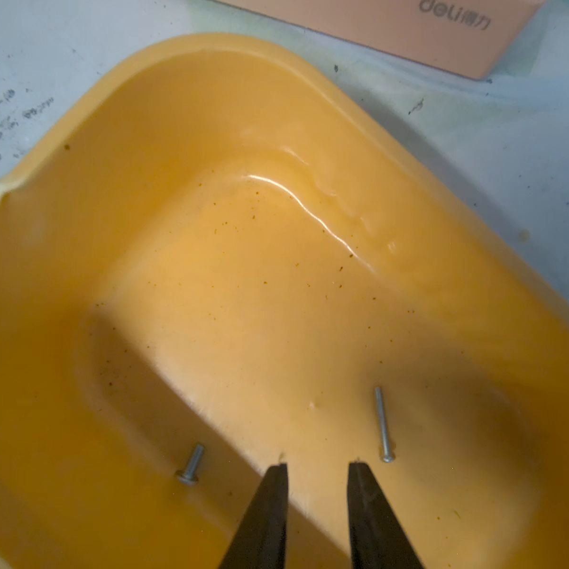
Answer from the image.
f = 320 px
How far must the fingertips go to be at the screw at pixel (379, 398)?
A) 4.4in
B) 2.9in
B)
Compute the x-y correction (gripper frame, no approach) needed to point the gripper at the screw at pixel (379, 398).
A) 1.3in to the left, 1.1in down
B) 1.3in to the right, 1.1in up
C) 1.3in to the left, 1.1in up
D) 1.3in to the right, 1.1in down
D)
